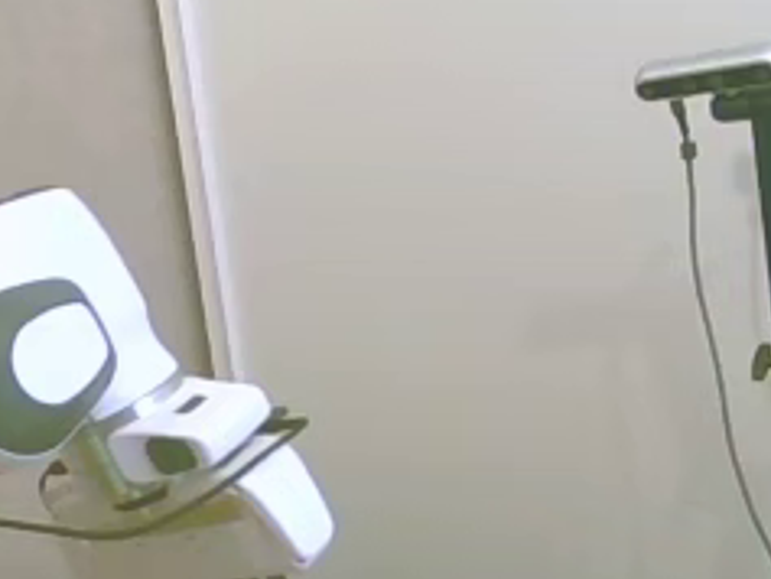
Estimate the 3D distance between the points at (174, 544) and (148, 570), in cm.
3.7
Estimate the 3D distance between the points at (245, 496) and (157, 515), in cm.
8.1
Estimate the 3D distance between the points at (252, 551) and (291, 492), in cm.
4.8
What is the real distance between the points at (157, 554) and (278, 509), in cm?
11.6
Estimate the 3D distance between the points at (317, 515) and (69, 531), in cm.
18.7
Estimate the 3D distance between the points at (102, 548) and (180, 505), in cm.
8.5
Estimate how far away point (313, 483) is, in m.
0.752
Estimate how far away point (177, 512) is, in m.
0.783
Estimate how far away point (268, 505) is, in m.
0.728
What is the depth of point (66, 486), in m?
0.841
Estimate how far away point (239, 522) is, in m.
0.754
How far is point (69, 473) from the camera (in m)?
0.839
